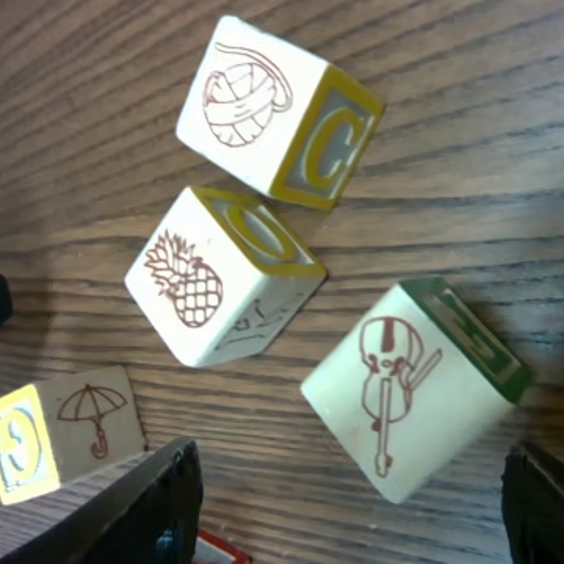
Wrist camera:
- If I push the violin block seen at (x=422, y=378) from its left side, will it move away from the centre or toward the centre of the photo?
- Away from the centre
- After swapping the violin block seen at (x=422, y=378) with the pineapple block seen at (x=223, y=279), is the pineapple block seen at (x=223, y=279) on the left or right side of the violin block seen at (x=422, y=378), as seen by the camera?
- Right
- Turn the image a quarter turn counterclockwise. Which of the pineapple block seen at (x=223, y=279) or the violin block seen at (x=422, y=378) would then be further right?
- The violin block
